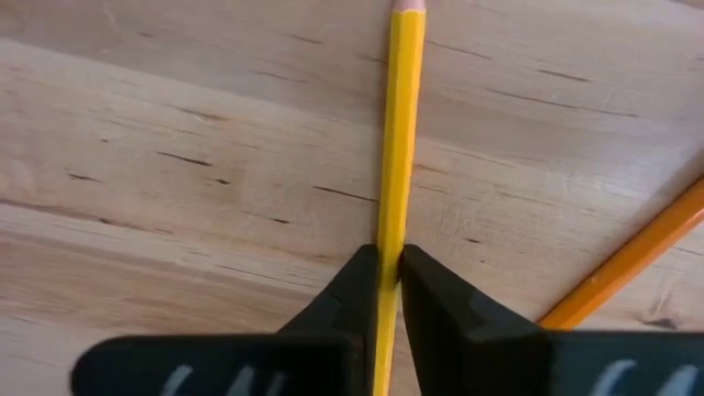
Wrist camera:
How far does the point at (144, 277) lie from the point of view of this shot in inches? Format: JSON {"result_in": 4.5}
What's the depth of the point at (327, 123) in this frame in inches? Format: JSON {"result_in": 3.7}
Depth estimate for the point at (242, 52), please. In inches, please. Format: JSON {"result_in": 3.4}
In three-dimensional space, how far apart are the point at (242, 52) and the point at (15, 158) in inches? Format: JSON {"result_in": 2.8}
The point at (15, 158) — depth in inches? Format: JSON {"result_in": 3.8}
